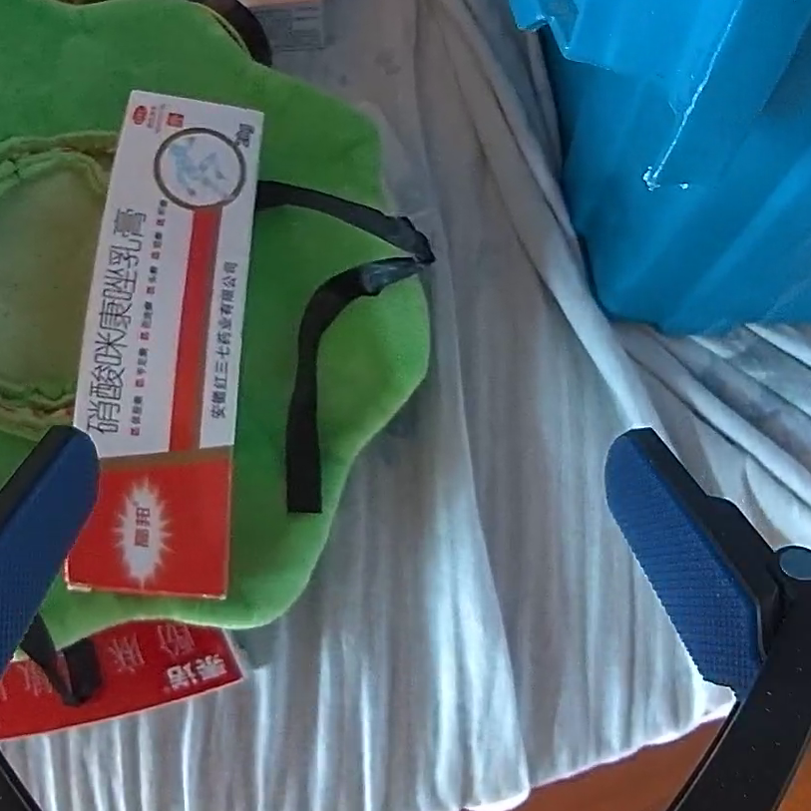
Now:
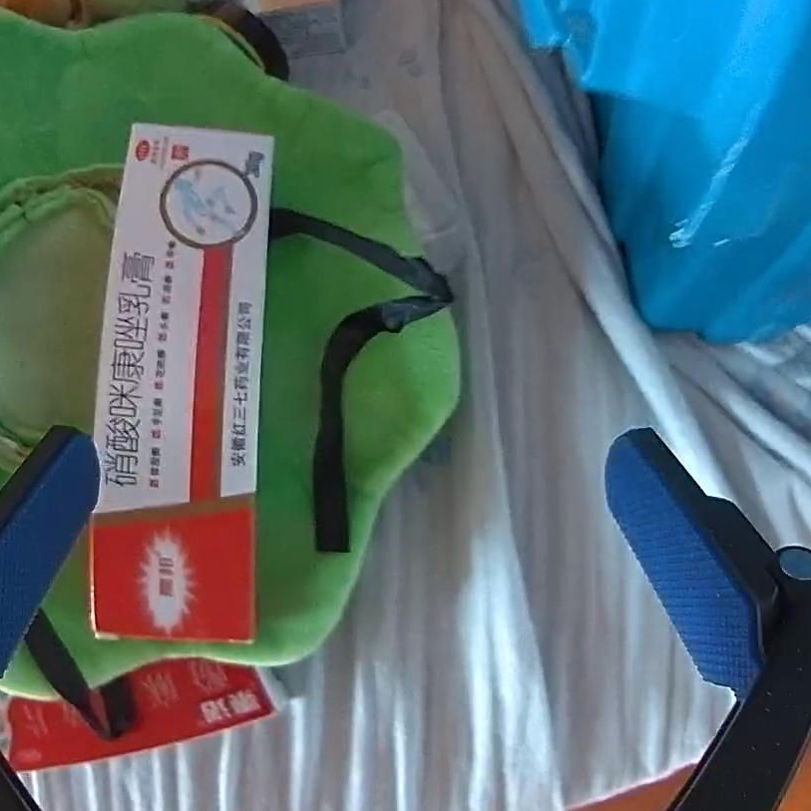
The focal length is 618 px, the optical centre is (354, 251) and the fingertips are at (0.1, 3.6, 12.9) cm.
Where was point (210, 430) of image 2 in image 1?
[192, 382]
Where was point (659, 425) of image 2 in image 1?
[620, 408]
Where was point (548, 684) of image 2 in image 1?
[512, 657]
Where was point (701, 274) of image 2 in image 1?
[659, 265]
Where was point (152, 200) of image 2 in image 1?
[146, 161]
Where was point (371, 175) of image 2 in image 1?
[352, 155]
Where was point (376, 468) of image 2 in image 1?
[348, 433]
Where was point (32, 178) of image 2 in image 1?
[27, 137]
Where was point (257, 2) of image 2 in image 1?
out of view
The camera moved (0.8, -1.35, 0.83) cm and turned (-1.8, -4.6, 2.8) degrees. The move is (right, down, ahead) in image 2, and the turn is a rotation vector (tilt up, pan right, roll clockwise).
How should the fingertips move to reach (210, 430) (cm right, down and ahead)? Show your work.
In image 1: (192, 382)
Lens distortion: small
Without the rotation = (192, 382) rotated by (1.8, 4.6, -2.8) degrees = (251, 366)
Shift in y = 366 - 430 = -64 px
Pixels from centre = 366 - 251 = 115 px
Depth = (focal length * move down - pixels from centre * move ahead) / shift = (618 * (-1.35) - 115 * 0.83) / (-64) = (-834.3 - 95.45) / (-64) = -929.75 / (-64) = 14.5 cm
Right of the camera: about -3.6 cm
Down from the camera: about 4.4 cm
Offset = (right, down, depth) - fingertips = (-3.6, 4.4, 14.5) - (0.1, 3.6, 12.9) = (-3.7, 0.8, 1.6) cm
If I closed now, would that point be between the fingertips? maybe
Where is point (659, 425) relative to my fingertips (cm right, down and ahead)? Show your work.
In image 1: (620, 408)
Lens distortion: too large to triangulate
Estimated depth: about 17.0 cm
Right of the camera: about 9.5 cm
Down from the camera: about 5.4 cm
Offset = (right, down, depth) - fingertips = (9.5, 5.4, 17.0) - (0.1, 3.6, 12.9) = (9.4, 1.8, 4.1) cm
If I closed now, would that point be between the fingertips? no
